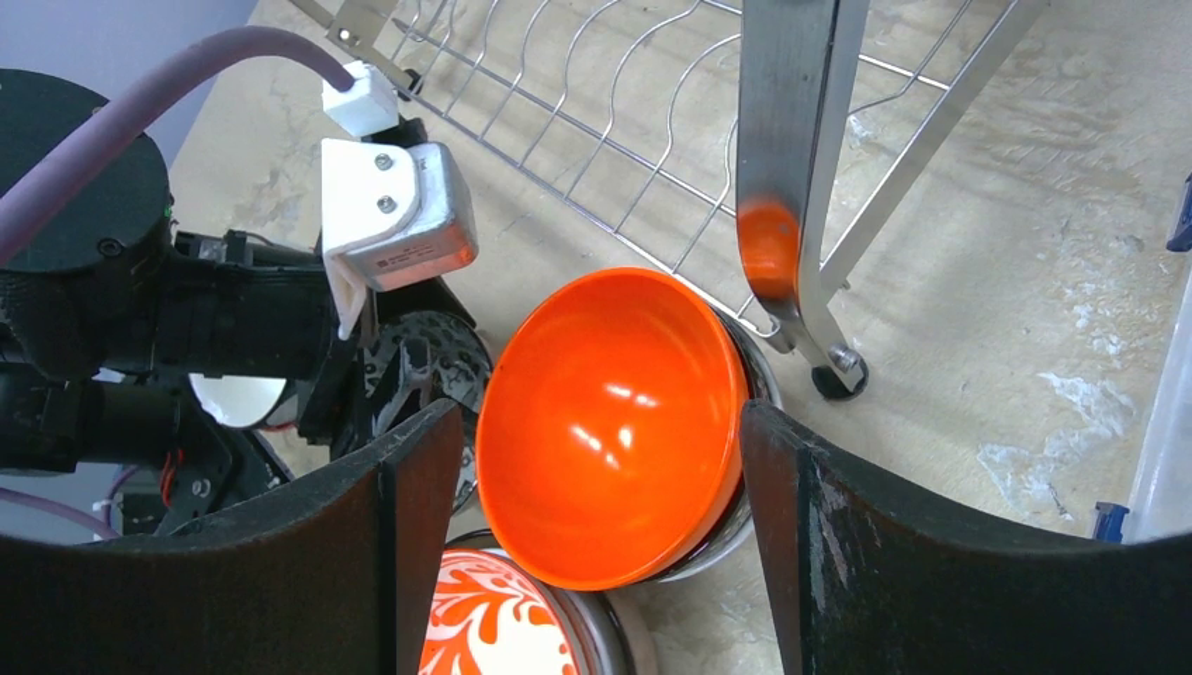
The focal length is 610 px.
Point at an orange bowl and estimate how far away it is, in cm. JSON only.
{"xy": [614, 397], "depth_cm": 24.5}
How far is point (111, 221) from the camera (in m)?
0.169
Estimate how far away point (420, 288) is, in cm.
31.7
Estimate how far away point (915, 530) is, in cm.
7.0
